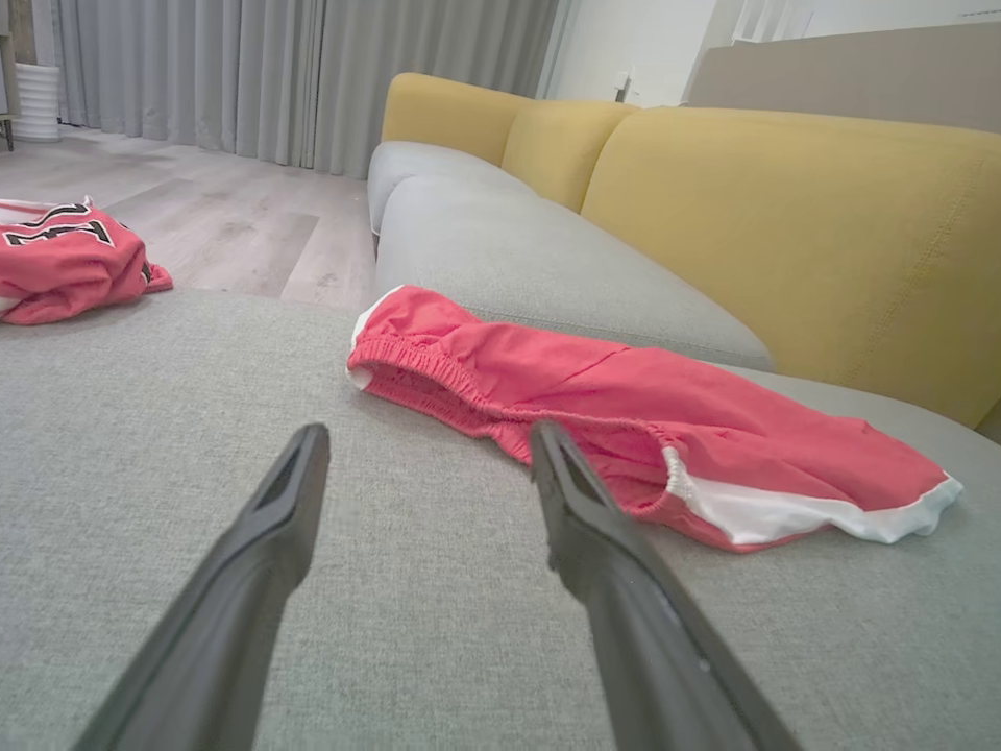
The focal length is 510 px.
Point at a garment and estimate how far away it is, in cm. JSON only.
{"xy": [725, 462], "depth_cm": 25.7}
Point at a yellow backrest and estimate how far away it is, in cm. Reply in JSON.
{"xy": [887, 238], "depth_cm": 65.6}
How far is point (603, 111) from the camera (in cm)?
166.7
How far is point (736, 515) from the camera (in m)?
0.25
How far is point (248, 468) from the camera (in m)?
0.23
